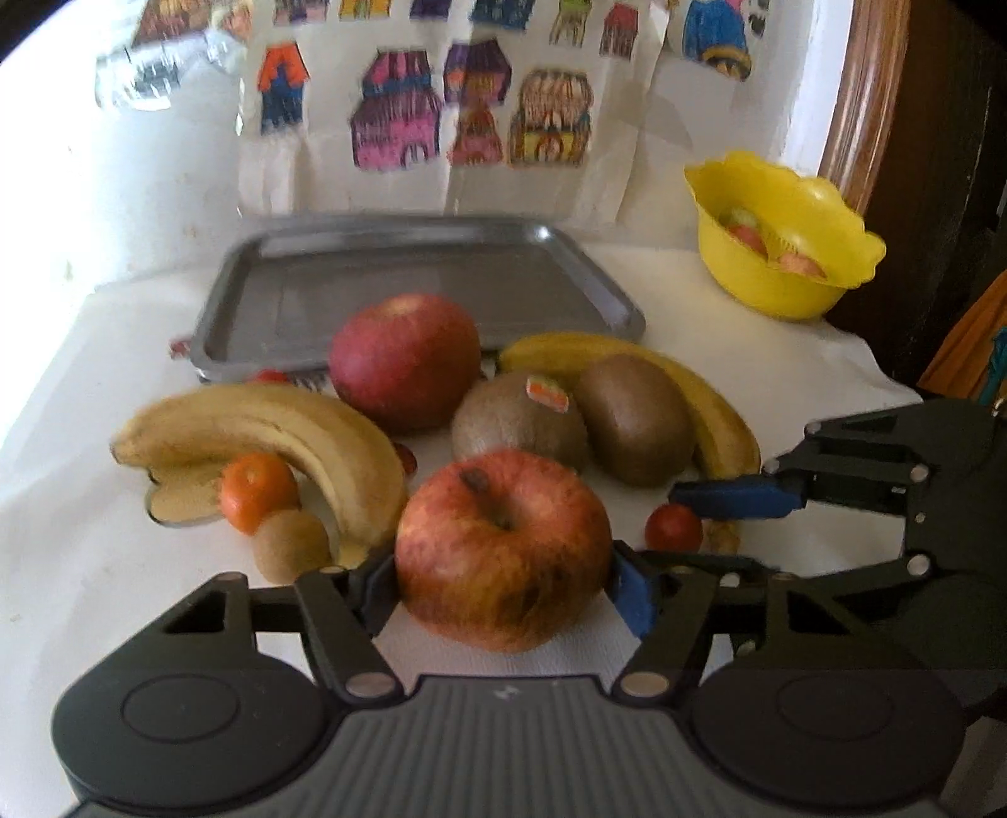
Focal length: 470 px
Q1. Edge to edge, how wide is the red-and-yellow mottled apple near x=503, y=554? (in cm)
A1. Around 6.0 centimetres, I'd say.

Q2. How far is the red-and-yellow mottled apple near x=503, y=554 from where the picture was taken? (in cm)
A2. 11.4 centimetres, roughly.

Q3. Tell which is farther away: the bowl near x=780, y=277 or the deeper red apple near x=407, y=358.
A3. I'd go with the bowl.

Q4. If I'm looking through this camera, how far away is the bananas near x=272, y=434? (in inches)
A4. Somewhere near 6.9 inches.

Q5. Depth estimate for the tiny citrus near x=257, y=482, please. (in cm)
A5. About 15.8 centimetres.

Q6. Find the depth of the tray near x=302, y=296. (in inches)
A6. Looks like 12.3 inches.

